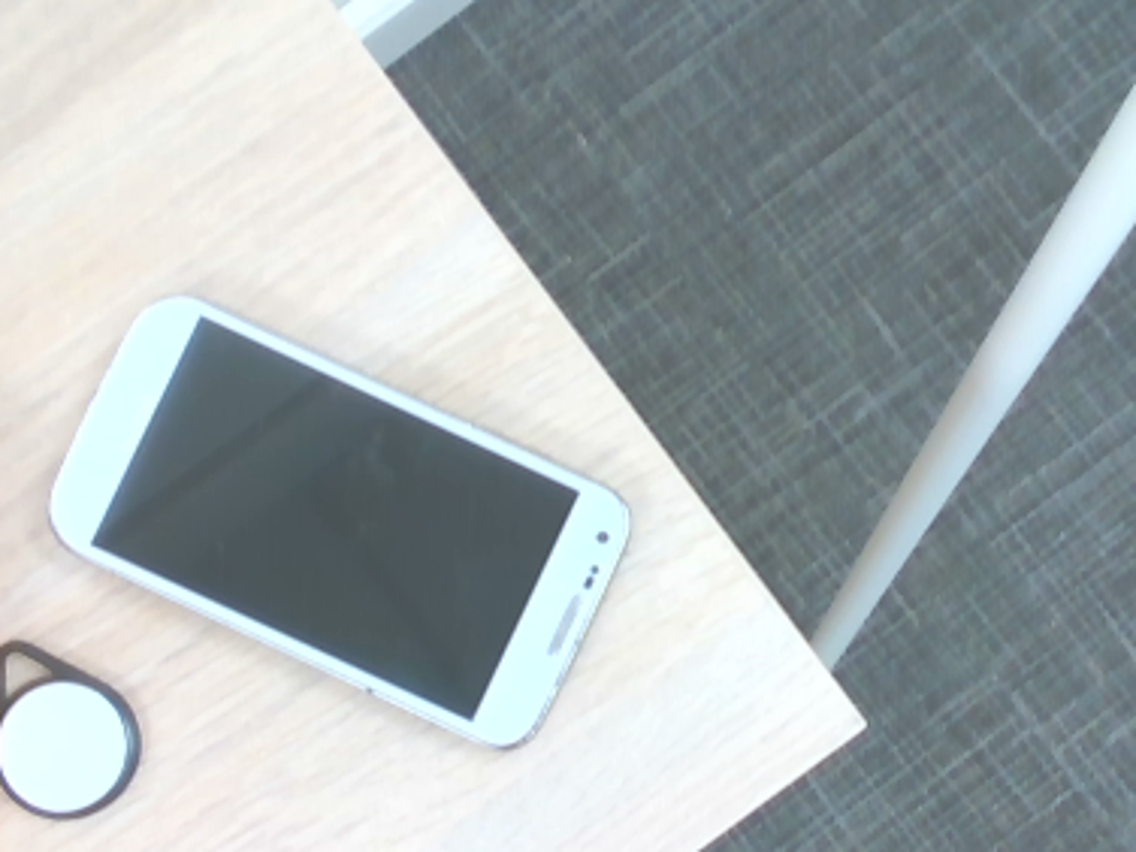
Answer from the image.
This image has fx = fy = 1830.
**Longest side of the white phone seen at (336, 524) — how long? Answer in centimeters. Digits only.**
13.3

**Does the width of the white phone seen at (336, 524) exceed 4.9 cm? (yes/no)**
yes

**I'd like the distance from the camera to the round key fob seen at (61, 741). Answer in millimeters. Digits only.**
446

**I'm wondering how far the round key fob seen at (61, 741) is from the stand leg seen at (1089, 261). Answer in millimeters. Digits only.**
343

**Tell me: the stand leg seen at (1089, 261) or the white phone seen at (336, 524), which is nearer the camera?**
white phone

